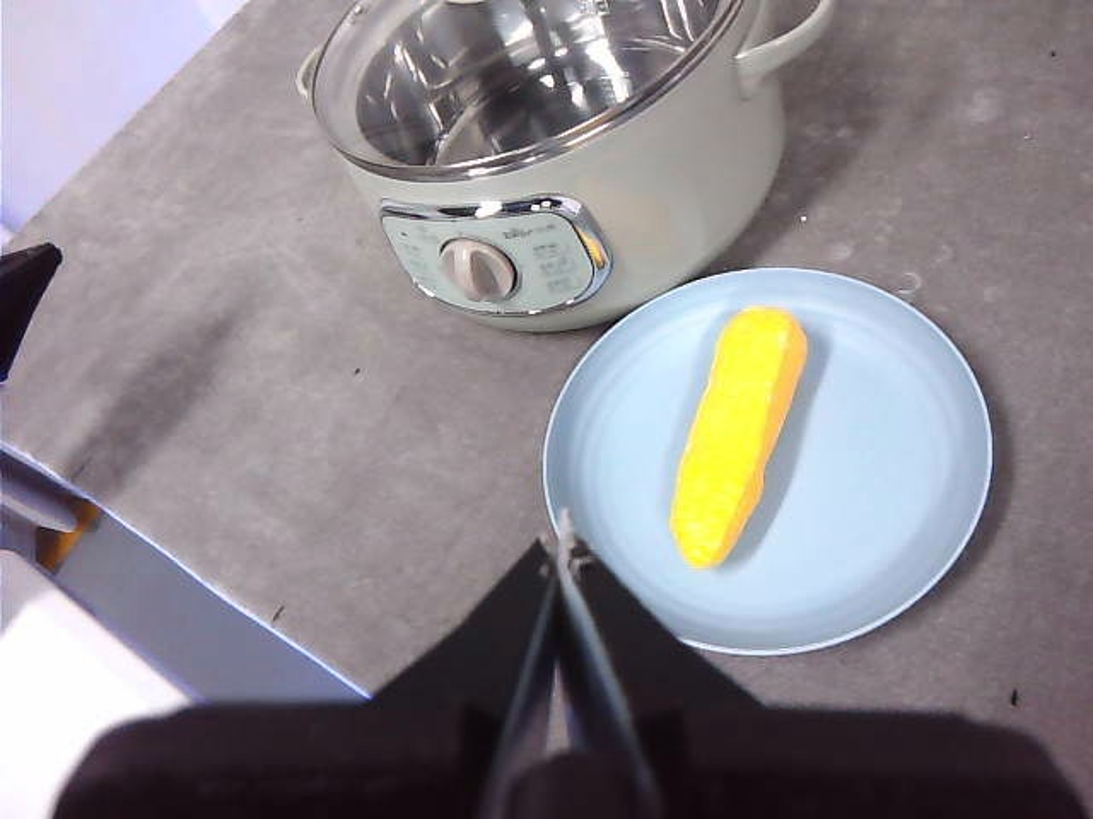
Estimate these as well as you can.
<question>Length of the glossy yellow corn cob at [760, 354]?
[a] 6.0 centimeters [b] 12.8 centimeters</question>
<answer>b</answer>
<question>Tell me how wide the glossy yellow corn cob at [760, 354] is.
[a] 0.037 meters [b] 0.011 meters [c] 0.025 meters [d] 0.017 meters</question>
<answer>a</answer>
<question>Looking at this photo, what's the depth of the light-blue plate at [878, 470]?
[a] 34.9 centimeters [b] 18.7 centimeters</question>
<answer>a</answer>
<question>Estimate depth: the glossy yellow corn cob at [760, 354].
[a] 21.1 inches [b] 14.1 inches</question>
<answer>b</answer>
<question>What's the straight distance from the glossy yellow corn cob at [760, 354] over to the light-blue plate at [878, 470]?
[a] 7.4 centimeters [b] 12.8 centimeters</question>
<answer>a</answer>
